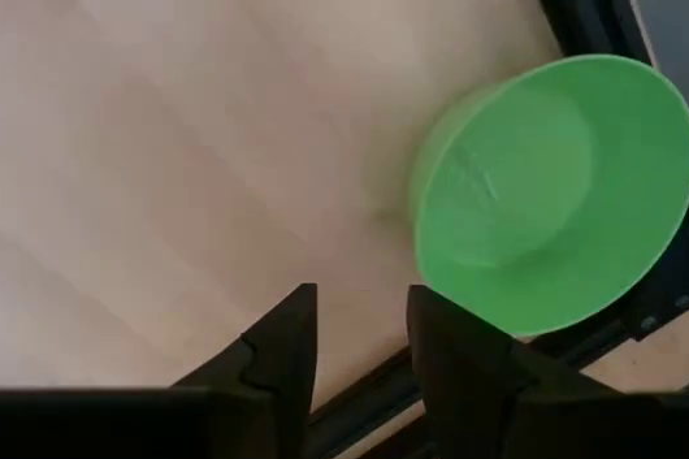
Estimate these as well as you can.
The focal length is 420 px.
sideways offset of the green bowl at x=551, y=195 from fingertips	right 102 mm
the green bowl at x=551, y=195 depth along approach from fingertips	110 mm
